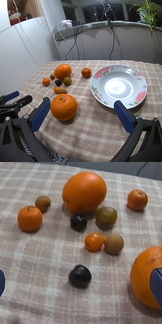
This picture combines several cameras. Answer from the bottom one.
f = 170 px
The brown fruit at pixel column 113, row 244 is how far from the camera (centimeters)? A rough figure will do. Leave out the unit. Answer: 22
Out of the small mandarin at pixel column 94, row 241 and the dark fruit at pixel column 79, row 275, which is closer in? Answer: dark fruit
Would the small mandarin at pixel column 94, row 241 make it through a 5.3 centimetres-wide passage? Answer: Yes.
